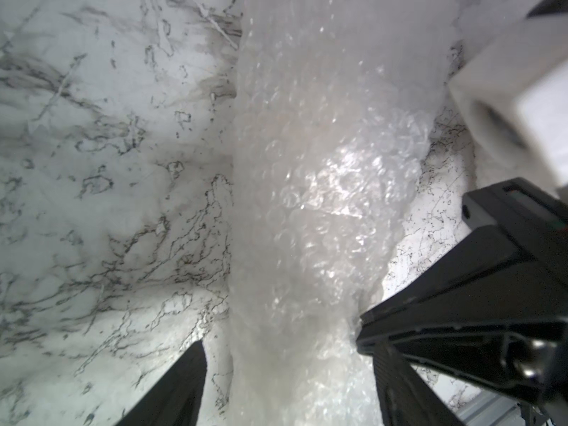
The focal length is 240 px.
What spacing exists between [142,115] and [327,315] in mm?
138

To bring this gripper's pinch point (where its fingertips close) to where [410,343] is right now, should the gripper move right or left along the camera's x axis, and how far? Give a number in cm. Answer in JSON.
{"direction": "right", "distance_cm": 6.1}

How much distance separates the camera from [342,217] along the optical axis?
4.14 inches

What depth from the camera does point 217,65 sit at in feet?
0.465

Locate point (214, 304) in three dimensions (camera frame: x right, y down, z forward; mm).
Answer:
(-43, 54, 148)

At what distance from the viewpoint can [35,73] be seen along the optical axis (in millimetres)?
111

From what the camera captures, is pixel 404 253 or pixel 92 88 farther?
pixel 404 253

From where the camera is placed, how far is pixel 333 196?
103 mm

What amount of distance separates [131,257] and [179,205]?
3.6 cm

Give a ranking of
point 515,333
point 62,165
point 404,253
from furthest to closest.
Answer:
point 404,253
point 62,165
point 515,333

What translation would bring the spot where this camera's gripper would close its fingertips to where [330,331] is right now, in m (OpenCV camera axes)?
(0.024, 0.004, 0.024)

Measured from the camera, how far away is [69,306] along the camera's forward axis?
0.391 feet

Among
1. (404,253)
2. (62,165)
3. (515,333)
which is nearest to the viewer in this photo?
(515,333)

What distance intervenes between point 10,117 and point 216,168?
0.302ft

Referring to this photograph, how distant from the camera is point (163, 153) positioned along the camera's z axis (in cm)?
13.3

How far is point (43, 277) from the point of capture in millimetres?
115

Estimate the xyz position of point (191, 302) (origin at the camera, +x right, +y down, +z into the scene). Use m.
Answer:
(-0.055, 0.051, 0.142)

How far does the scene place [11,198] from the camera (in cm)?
10.9

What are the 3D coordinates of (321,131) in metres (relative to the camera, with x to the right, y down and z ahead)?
(0.016, -0.032, 0.102)

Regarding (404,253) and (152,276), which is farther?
(404,253)

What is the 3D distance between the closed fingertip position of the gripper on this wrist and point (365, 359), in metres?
0.058

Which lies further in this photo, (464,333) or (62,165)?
(62,165)

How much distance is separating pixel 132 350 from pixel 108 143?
106mm

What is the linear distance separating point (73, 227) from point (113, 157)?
0.038 m

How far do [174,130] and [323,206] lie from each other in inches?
3.70

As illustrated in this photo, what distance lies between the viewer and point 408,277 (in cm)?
21.5

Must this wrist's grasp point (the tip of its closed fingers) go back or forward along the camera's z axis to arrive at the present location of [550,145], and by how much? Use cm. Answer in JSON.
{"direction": "back", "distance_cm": 3.5}
